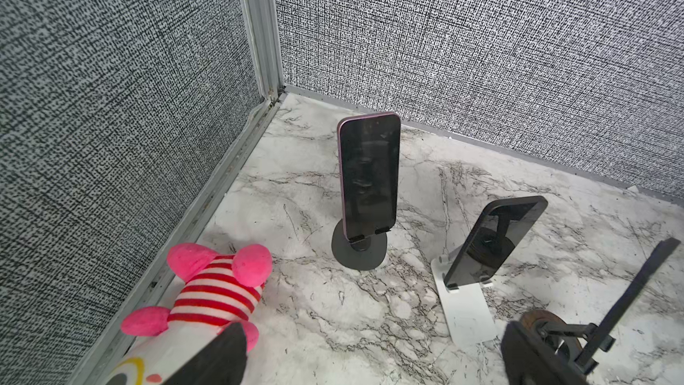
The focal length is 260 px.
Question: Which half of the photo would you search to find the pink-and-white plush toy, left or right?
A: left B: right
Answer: A

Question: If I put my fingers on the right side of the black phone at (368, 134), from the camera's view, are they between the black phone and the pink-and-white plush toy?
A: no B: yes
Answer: A

